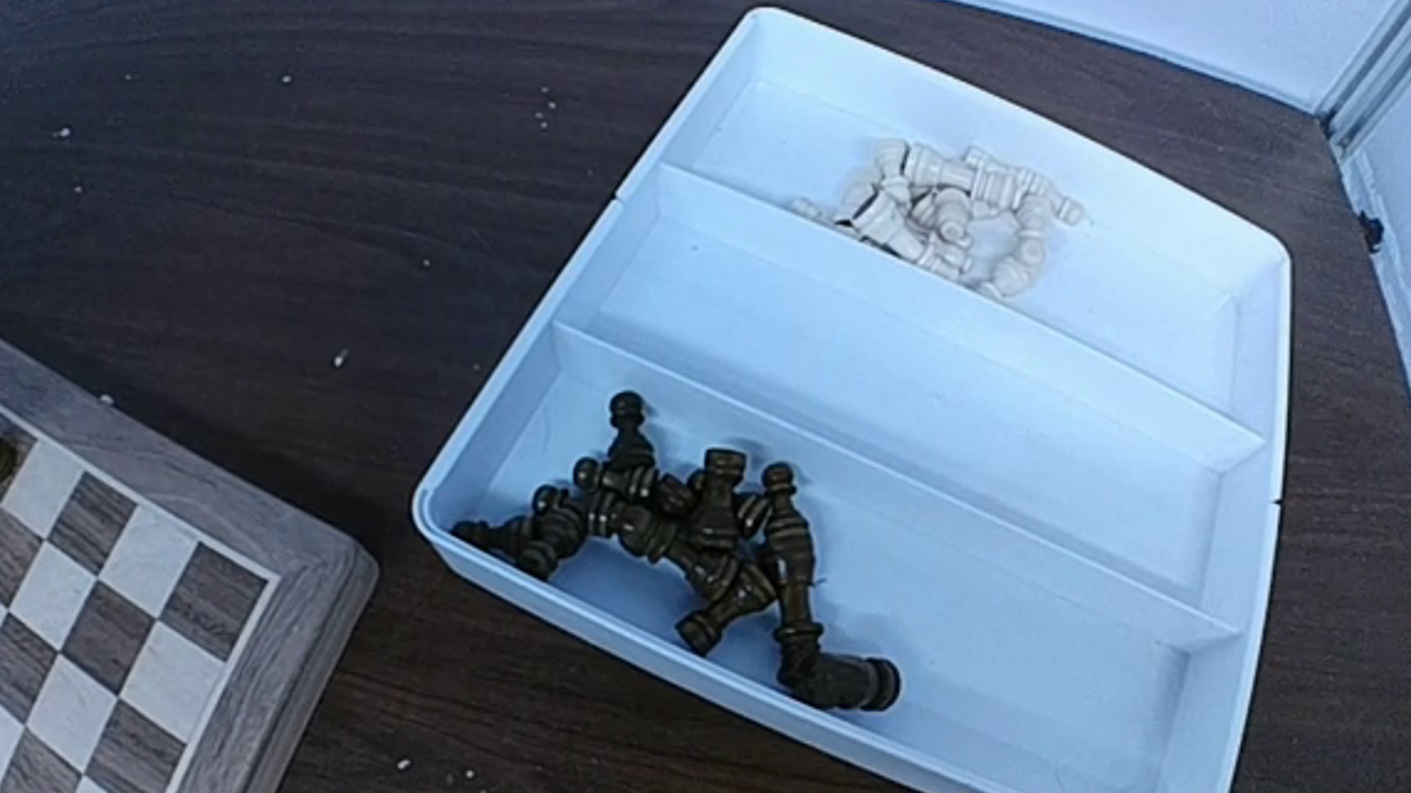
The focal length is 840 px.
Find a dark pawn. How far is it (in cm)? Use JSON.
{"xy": [648, 537], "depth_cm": 25.4}
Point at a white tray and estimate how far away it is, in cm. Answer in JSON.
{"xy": [1044, 475], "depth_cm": 29.1}
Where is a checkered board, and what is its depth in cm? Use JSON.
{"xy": [65, 626], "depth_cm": 22.5}
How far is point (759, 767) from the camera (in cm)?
24.8
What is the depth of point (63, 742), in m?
0.21
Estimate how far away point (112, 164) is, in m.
0.34
